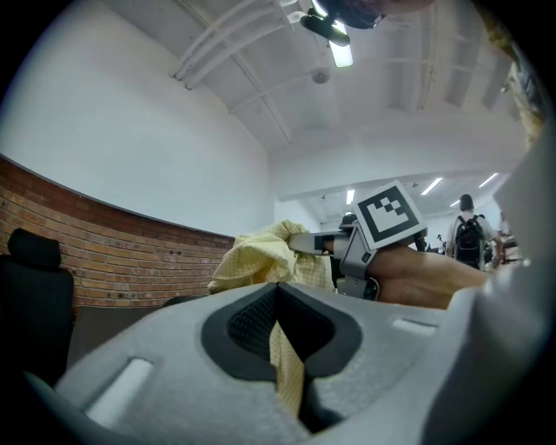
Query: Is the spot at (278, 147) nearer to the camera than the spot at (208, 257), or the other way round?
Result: the spot at (208, 257)
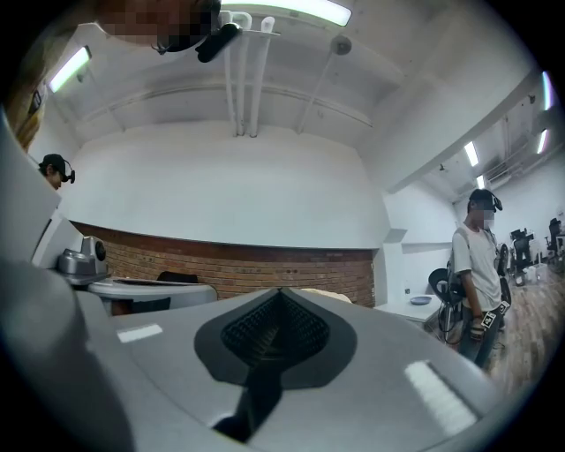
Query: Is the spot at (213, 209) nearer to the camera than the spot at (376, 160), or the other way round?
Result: the spot at (213, 209)
